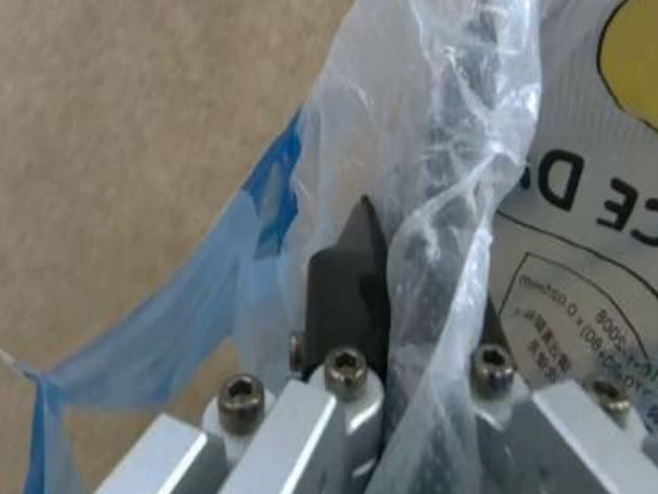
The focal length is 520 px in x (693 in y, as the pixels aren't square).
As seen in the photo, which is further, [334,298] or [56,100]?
[56,100]

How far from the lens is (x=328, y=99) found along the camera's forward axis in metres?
0.154

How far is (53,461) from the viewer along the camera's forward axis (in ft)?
1.152

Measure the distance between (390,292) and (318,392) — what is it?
2.8 centimetres

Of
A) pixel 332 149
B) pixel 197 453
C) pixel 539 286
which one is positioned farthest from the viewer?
pixel 539 286

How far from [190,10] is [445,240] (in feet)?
1.441

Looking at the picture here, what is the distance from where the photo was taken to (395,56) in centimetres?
12.4

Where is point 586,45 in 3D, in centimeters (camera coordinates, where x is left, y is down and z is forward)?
(-8.3, -4.8, 16.7)

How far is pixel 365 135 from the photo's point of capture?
0.448 ft

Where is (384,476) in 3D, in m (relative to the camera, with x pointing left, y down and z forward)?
(-0.010, 0.032, 0.096)

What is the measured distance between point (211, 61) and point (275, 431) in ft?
1.404

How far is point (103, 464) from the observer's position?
1.174ft

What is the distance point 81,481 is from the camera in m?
0.352

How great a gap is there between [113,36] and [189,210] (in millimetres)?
137

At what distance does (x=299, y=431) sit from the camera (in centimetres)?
8.5

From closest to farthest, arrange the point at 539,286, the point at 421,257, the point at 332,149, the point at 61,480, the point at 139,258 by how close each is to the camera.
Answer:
the point at 421,257 → the point at 332,149 → the point at 539,286 → the point at 61,480 → the point at 139,258

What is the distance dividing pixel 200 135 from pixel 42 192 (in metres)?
0.126

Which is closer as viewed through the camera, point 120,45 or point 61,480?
point 61,480

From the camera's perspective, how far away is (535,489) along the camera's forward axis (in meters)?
0.087

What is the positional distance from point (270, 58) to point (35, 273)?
9.55 inches

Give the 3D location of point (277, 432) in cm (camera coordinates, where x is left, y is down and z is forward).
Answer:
(0.8, 2.2, 8.5)

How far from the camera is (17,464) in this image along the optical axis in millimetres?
347

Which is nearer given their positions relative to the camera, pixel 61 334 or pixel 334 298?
pixel 334 298
